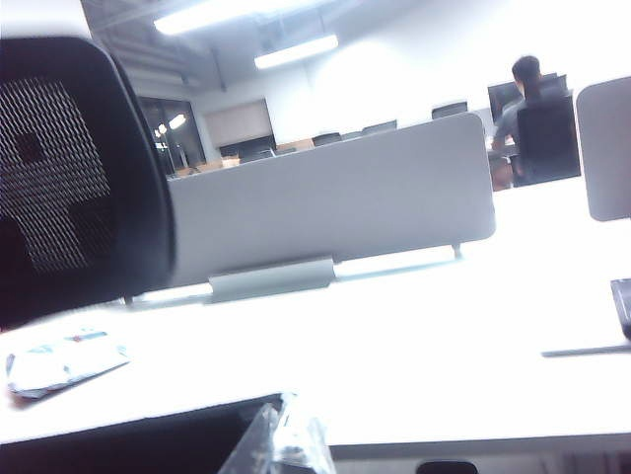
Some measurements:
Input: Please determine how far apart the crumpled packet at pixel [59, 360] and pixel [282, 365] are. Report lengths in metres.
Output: 0.506 metres.
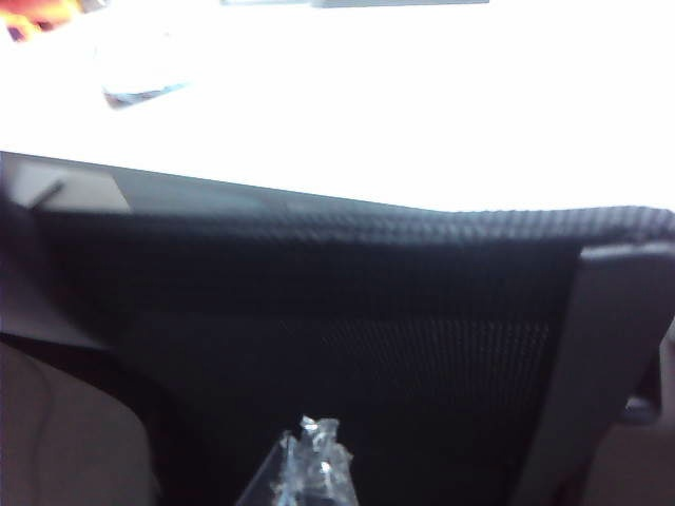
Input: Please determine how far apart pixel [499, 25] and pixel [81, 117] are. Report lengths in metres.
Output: 0.704 metres.
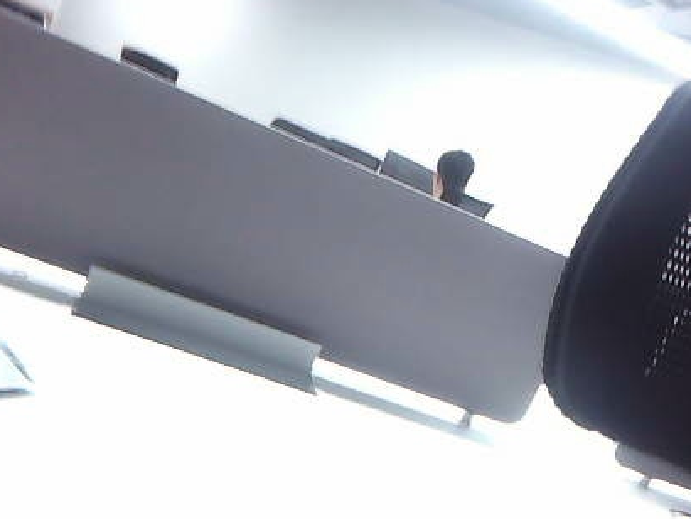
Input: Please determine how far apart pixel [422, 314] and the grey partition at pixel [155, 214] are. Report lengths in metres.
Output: 0.463 metres.
